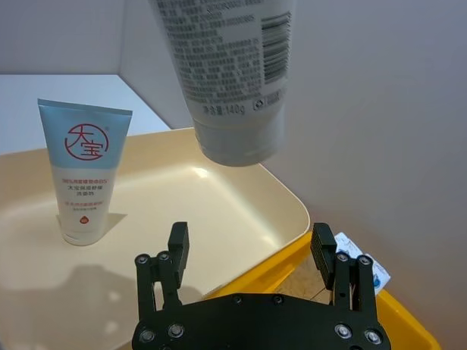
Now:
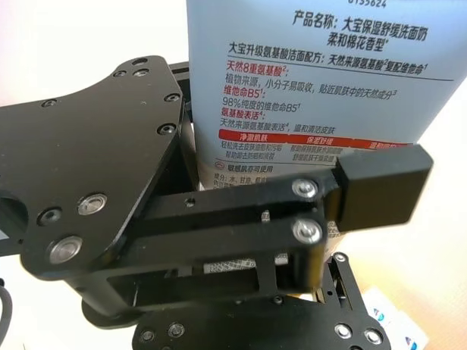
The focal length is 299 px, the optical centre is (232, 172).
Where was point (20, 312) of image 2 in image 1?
out of view
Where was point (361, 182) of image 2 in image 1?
moved
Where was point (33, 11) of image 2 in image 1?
out of view
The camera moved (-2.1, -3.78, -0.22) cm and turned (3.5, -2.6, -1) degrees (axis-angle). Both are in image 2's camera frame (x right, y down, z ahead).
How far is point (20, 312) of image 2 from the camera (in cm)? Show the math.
In image 1: out of view, so can't triangulate
Estimated depth ~ 30.9 cm
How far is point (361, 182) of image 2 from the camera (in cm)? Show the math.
In image 1: it moved, so can't triangulate
Estimated depth ~ 6.4 cm
